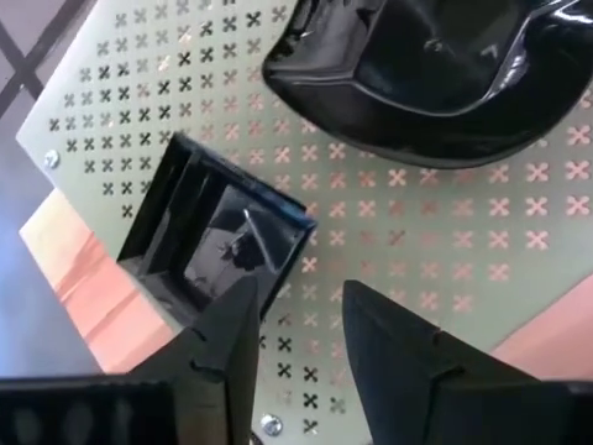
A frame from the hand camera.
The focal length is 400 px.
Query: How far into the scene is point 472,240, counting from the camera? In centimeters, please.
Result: 14.3 cm
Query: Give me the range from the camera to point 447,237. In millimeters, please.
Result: 146 mm
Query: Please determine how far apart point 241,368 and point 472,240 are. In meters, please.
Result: 0.101 m
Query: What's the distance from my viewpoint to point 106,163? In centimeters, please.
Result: 19.2 cm
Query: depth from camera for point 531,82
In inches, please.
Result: 4.8 in
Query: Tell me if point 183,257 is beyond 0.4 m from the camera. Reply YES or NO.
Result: NO
